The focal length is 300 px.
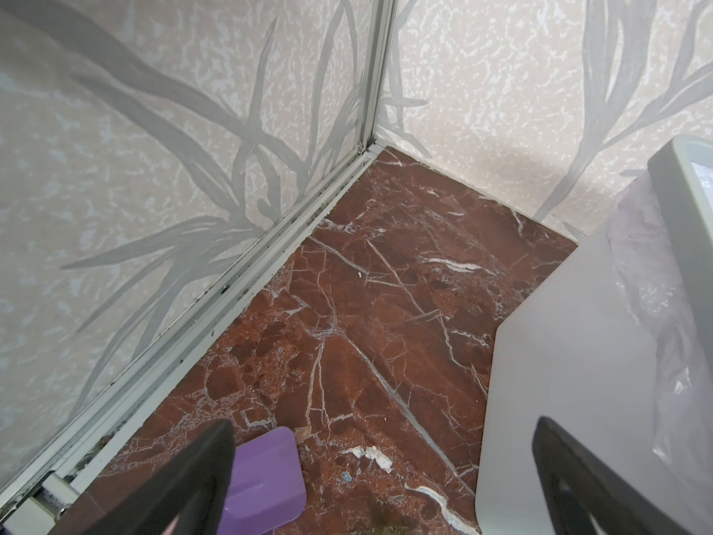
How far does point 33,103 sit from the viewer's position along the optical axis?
211mm

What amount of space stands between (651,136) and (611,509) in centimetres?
56.4

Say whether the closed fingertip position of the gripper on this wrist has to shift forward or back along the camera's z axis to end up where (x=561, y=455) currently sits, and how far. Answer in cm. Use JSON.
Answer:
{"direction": "back", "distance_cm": 2.0}

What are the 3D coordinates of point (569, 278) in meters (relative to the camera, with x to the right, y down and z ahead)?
(0.204, 0.010, 0.268)

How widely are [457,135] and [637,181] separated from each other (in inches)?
15.09

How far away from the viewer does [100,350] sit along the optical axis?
0.346 meters

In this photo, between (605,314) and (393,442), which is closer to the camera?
(605,314)

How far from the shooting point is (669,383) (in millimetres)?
134

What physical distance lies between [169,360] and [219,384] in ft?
0.229

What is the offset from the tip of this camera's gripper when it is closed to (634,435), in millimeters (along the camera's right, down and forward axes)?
(141, 33, 53)

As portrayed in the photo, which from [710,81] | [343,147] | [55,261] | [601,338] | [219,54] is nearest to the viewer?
[601,338]

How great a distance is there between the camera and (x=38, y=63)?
0.669 feet

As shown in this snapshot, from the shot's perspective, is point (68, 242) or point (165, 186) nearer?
point (68, 242)

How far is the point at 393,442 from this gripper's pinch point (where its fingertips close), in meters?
0.268

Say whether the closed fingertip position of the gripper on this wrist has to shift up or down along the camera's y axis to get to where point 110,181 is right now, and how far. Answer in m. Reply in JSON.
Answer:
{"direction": "up", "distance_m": 0.119}

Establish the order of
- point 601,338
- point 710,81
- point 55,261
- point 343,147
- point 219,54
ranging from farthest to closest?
1. point 343,147
2. point 710,81
3. point 219,54
4. point 55,261
5. point 601,338

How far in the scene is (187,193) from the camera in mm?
347

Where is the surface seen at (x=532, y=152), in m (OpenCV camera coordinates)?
(0.313, -0.190, 0.503)

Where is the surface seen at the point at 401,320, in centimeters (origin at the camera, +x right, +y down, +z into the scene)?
(6.4, 6.7, 40.6)

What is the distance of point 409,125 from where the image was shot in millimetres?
594

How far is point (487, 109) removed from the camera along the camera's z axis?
0.498 meters

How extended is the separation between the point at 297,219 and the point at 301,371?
26.0cm

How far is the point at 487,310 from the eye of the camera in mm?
429

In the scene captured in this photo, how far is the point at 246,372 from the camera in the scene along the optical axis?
1.148 feet

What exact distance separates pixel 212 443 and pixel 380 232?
1.360 ft

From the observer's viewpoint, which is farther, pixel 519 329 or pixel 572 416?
pixel 519 329

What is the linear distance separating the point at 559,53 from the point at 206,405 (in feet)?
2.025
